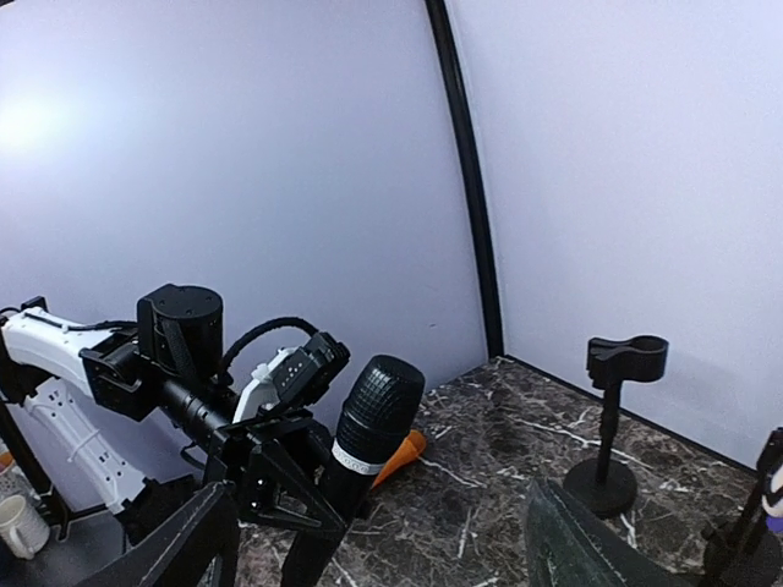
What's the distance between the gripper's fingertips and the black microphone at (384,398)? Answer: 0.143 m
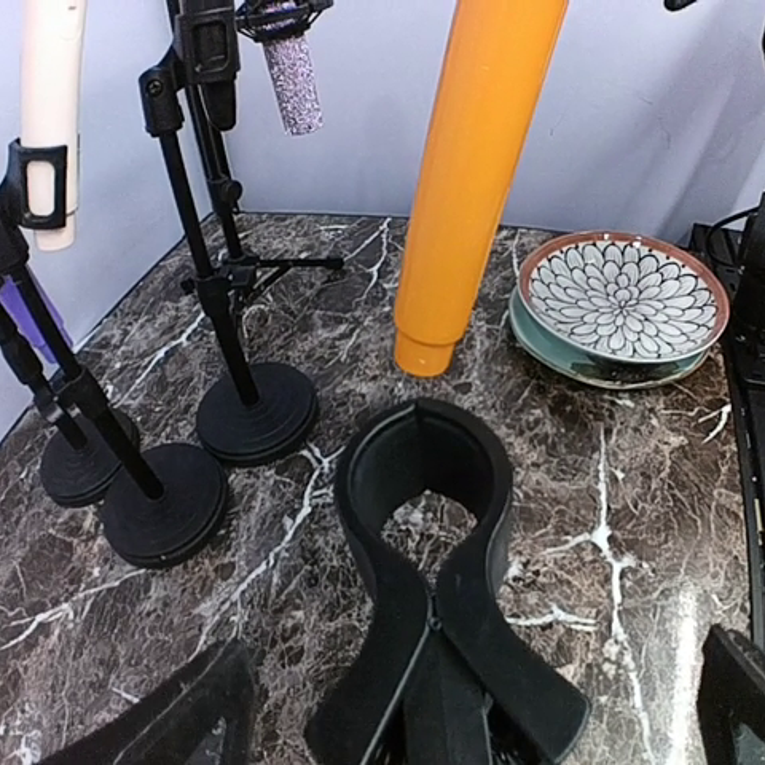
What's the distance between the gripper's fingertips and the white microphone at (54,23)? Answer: 0.295 m
